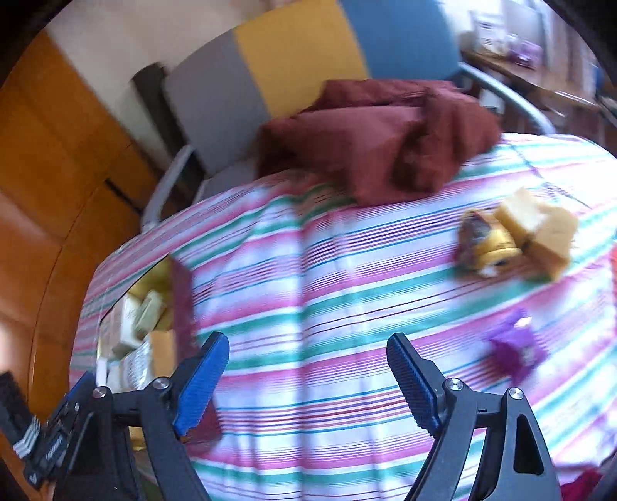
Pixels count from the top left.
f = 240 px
distance from camera to the point at (269, 74)? [meters] Just the number.
0.573
distance from camera to the point at (355, 253)? [meters] Just the number.
0.269
distance from camera to the point at (292, 229)? [meters] Just the number.
0.321
distance from camera to the point at (380, 300)? [meters] Just the number.
0.236
distance from camera to the point at (373, 77)? [meters] Just the number.
0.559
distance from camera to the point at (382, 203)? [meters] Just the number.
0.286
